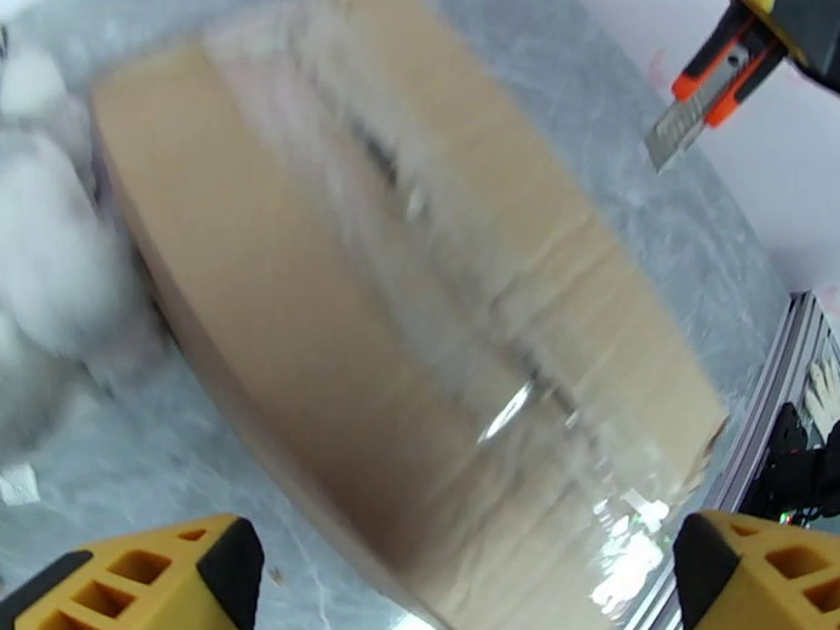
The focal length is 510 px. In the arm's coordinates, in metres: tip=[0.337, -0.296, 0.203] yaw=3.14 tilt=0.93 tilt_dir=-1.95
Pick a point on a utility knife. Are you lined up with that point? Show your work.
Utility knife: pixel (714, 80)
Where the gripper would land if lowered straight down: (419, 530)
Error right in the image ≈ 0.118 m
Error up in the image ≈ 0.174 m
Image right, in the arm's axes = (cos(yaw), sin(yaw)) = (cos(3.14), sin(3.14)) = (-1.000, 0.002)
Image up, in the arm's axes = (-sin(yaw), cos(yaw)) = (-0.002, -1.000)
Move = error right × image right + error up × image up = 0.118 × (-1.000, 0.002) + 0.174 × (-0.002, -1.000) = (-0.118, -0.174) m
New position = tip + move = (0.337, -0.296) + (-0.118, -0.174) = (0.219, -0.470) m
Length of the move = √((-0.118)² + (-0.174)²) = 0.210 m
Lined up (within 0.02 m)? 0.210 ≥ 0.02, so no
